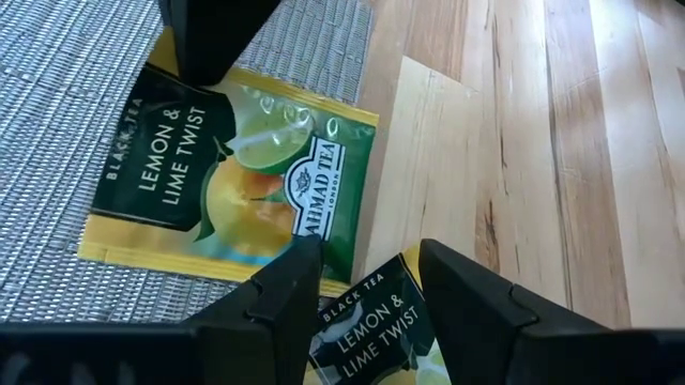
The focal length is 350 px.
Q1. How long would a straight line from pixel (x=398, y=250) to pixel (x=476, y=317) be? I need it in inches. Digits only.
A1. 1.5

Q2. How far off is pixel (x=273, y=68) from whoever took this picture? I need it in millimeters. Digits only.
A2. 107

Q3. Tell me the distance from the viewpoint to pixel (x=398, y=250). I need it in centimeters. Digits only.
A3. 10.6

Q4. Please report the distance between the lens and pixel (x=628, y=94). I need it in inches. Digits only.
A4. 7.2

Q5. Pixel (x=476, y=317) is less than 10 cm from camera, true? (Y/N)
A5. Y

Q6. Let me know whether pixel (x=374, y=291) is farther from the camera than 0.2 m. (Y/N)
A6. N

